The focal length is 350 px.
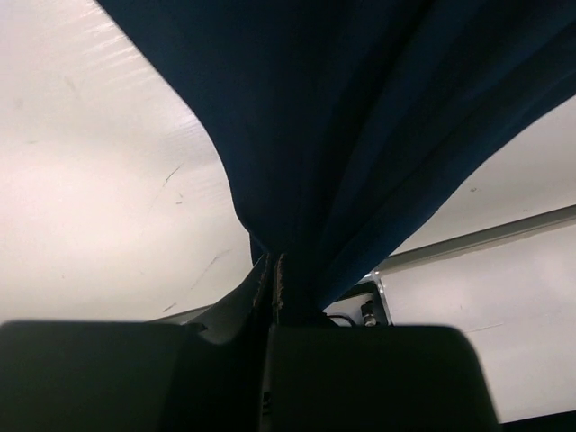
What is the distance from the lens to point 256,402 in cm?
6.6

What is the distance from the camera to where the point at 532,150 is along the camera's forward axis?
0.21m

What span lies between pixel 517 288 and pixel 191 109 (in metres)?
0.30

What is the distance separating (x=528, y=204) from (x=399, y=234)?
111mm

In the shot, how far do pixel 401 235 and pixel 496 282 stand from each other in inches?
5.86

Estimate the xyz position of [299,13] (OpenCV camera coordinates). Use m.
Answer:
(0.005, -0.083, 0.141)

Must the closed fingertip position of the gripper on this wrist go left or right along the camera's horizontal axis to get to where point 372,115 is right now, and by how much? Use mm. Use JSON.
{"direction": "right", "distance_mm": 47}

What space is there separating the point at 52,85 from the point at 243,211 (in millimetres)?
113

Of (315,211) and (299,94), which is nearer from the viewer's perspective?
(299,94)

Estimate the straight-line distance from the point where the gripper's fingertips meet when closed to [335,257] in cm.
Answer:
6.7

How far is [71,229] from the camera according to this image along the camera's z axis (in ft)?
0.73

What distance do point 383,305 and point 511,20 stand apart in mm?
224

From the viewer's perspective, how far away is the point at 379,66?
6.16 inches

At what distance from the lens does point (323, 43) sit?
0.491 feet

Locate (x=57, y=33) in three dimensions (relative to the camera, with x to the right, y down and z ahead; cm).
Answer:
(-9.5, -7.7, 14.4)

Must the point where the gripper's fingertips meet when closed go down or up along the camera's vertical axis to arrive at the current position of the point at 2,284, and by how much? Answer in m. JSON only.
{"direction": "down", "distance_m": 0.031}

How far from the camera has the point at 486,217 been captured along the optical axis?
9.77 inches

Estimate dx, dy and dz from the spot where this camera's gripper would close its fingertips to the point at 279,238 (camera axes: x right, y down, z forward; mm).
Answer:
(1, -6, 59)

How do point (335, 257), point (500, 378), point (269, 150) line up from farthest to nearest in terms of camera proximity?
point (500, 378) → point (335, 257) → point (269, 150)

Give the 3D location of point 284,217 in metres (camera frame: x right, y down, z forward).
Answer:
(-0.002, -0.001, 0.204)

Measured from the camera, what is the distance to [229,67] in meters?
0.16

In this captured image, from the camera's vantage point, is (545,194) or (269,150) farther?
(545,194)

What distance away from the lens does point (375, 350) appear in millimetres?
33

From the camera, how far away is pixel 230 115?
173 millimetres

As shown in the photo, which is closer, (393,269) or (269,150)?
(269,150)

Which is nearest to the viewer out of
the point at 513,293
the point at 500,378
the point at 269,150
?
the point at 269,150
